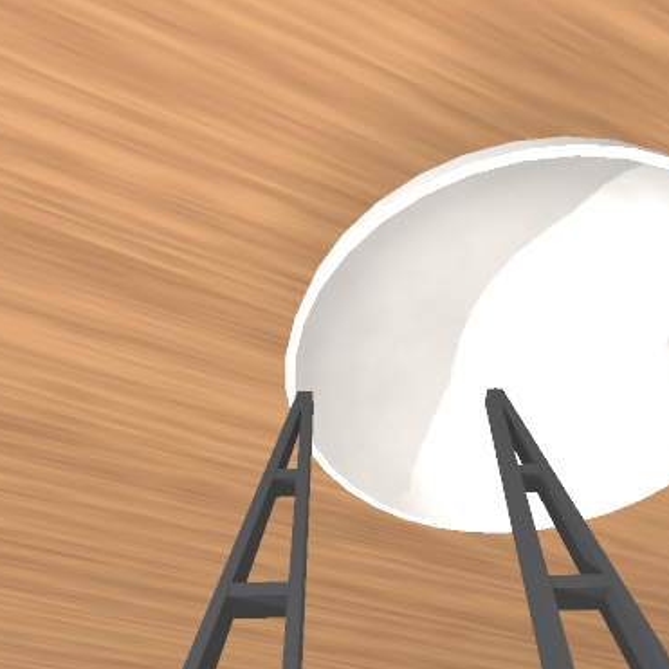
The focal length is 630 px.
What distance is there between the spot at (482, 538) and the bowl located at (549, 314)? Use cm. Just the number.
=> 15.7
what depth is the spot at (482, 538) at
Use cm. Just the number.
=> 35.0
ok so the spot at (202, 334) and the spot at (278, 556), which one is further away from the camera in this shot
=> spot at (278, 556)
